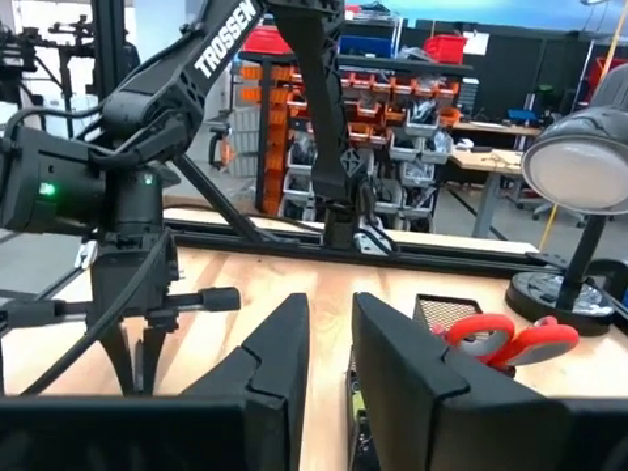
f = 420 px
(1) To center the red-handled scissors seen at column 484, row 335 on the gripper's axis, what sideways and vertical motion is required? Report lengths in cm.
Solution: You'd move 11.3 cm to the right and 9.4 cm down.
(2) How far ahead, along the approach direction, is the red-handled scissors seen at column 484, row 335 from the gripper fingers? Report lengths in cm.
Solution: 13.0 cm in the pointing direction.
